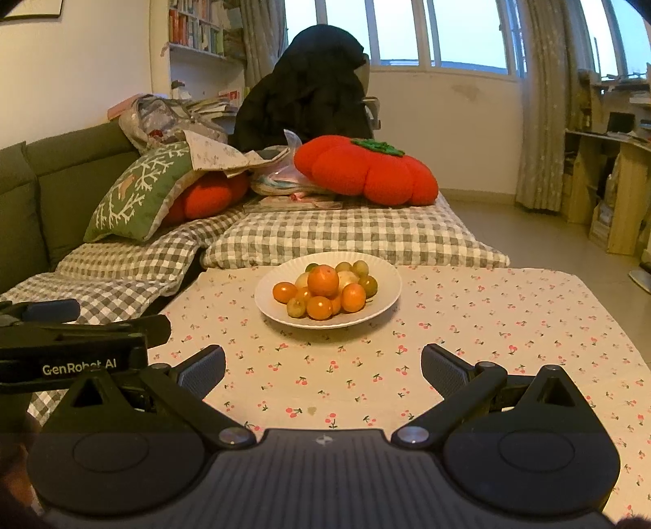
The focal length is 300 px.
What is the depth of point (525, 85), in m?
1.556
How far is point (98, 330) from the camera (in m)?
0.100
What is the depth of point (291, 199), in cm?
75.8
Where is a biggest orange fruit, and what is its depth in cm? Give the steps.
Position in the image: (324, 281)
Endpoints: (307, 281), (339, 281)
Apparent size = 339 − 307 = 32 px
Real size ≈ 4.1 cm
Distance = focal length × real size / apparent size = 300 × 4.1 / 32 = 38.4 cm
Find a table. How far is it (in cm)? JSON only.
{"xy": [509, 326], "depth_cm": 37.4}
